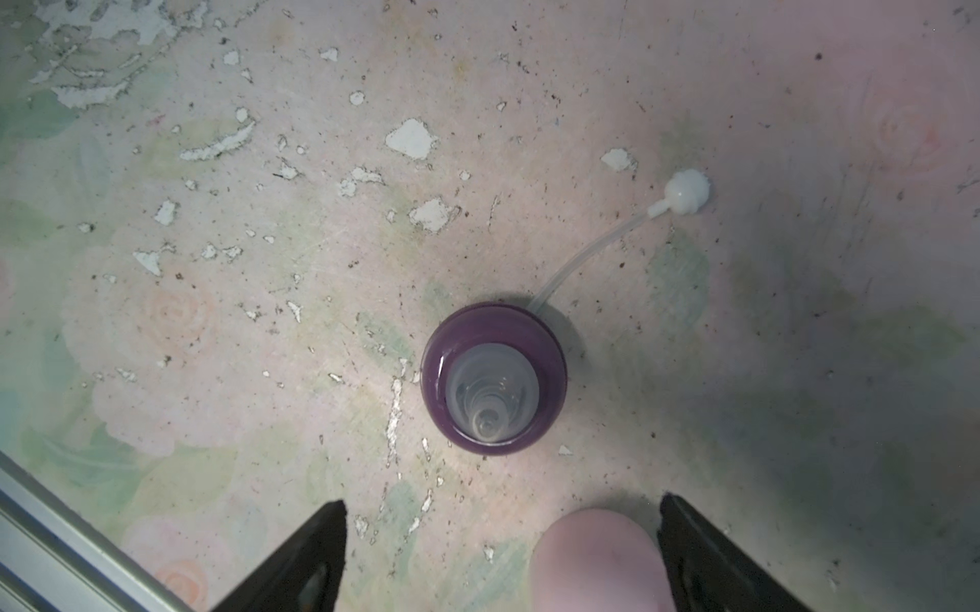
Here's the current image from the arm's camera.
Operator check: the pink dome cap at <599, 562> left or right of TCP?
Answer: Right
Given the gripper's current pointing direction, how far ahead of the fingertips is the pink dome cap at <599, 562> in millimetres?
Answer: ~23 mm
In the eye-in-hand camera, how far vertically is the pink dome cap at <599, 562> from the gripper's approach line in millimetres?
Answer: Down: 60 mm
